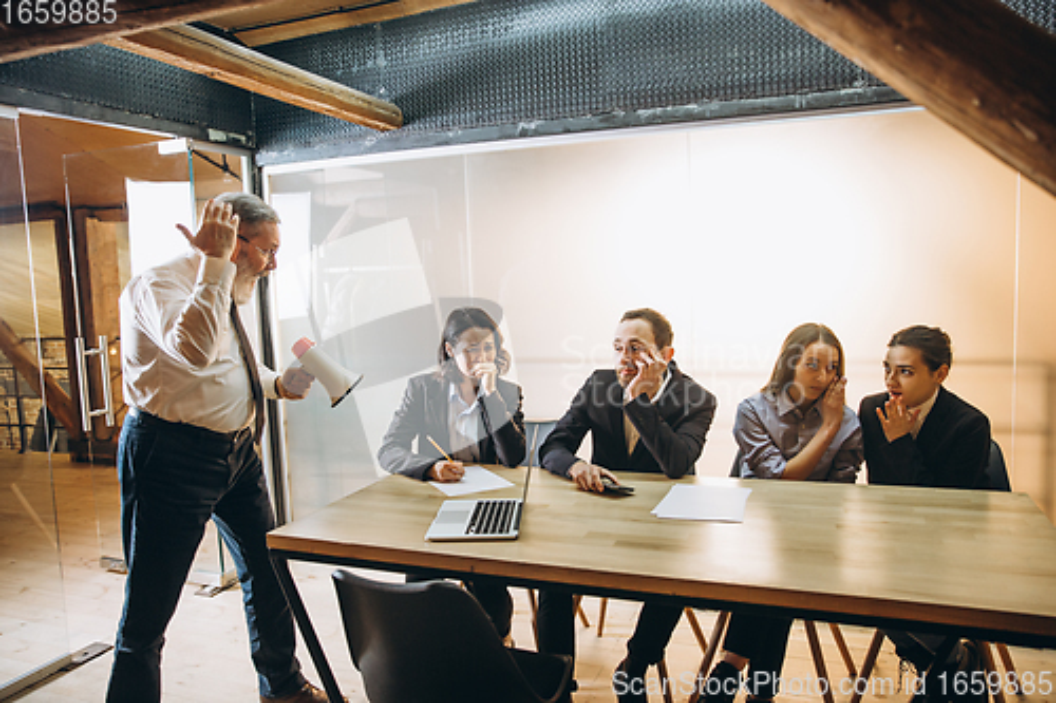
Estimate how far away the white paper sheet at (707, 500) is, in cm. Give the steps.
Edge pixels: (661, 500), (745, 505)
True span ~ 27.4 cm
Span in the image = sqrt((745 - 661)**2 + (505 - 500)**2) = 84 px
Focal length ~ 710 px
Depth = focal length * true span / span in the image = 710 * 27.4 / 84 = 231.6 cm
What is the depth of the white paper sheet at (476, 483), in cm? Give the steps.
Edge pixels: (430, 482), (513, 484)
True span ~ 31.1 cm
Span in the image = sqrt((513 - 430)**2 + (484 - 482)**2) = 83 px
Depth = focal length * true span / span in the image = 710 * 31.1 / 83 = 266.0 cm
